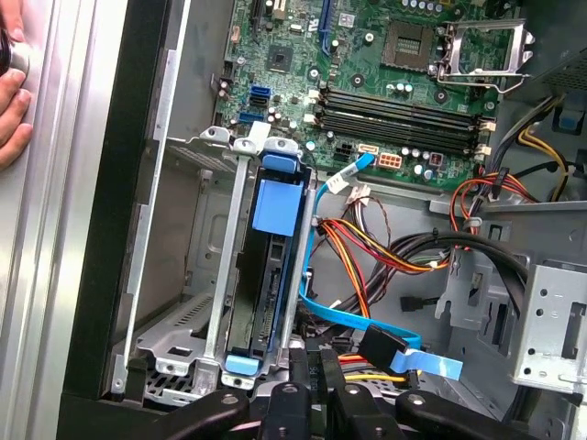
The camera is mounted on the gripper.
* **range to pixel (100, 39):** 34.3 cm
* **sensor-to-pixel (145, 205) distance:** 17.8 cm
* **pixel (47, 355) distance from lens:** 35.2 cm
